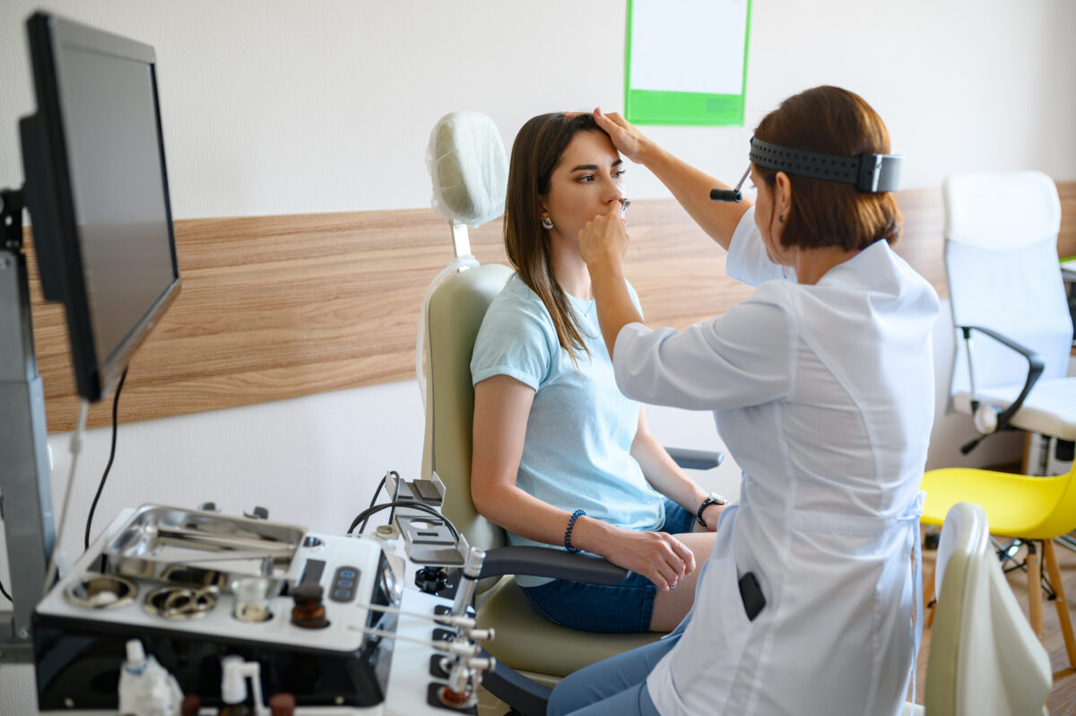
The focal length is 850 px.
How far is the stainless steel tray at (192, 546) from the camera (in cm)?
88.6
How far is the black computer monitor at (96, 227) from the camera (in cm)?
74.2
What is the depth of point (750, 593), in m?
1.017
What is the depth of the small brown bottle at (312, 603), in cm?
81.6
